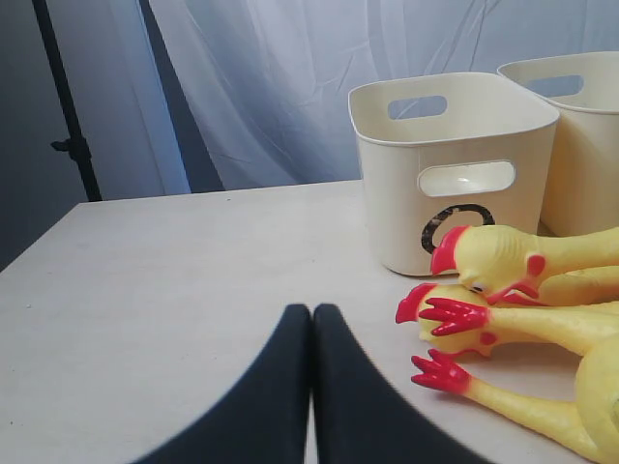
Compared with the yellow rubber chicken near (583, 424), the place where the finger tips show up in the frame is higher.
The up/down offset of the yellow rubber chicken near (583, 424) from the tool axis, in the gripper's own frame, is 13.4 centimetres down.
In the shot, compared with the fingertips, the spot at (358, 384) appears lower.
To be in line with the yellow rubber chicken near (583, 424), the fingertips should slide 15.2 centimetres right.
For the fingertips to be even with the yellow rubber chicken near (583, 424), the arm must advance 10.8 centimetres.
